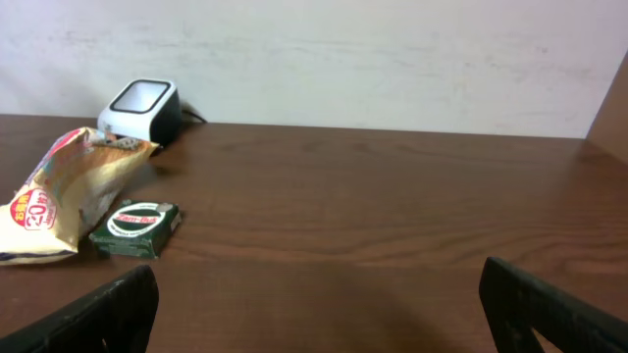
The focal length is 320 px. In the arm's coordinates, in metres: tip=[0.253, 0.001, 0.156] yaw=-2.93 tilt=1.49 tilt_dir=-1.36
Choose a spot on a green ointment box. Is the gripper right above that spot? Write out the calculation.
Green ointment box: pixel (133, 233)
Going straight down, the gripper lands: below the picture
Offset right in the picture ≈ -0.171 m
Offset up in the picture ≈ 0.178 m
Picture right, in the arm's axes = (cos(yaw), sin(yaw)) = (cos(-2.93), sin(-2.93)) = (-0.978, -0.210)
Picture up, in the arm's axes = (-sin(yaw), cos(yaw)) = (0.210, -0.978)
Move = offset right × picture right + offset up × picture up = -0.171 × (-0.978, -0.210) + 0.178 × (0.210, -0.978) = (0.205, -0.138) m
New position = tip + move = (0.253, 0.001) + (0.205, -0.138) = (0.458, -0.137) m
Distance to move = √(0.205² + (-0.138)²) = 0.247 m
Lined up (within 0.02 m)? 0.247 ≥ 0.02, so no
